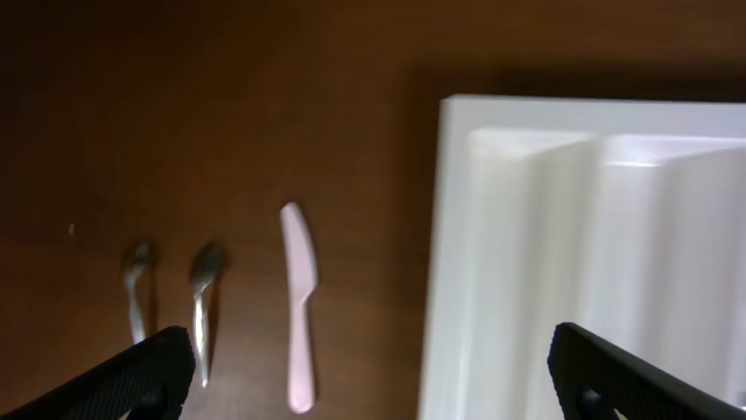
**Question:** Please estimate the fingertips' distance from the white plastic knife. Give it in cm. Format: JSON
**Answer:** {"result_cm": 23.2}

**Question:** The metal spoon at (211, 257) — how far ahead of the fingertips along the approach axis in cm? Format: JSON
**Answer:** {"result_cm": 21.3}

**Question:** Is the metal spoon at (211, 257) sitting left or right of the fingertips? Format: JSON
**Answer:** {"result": "left"}

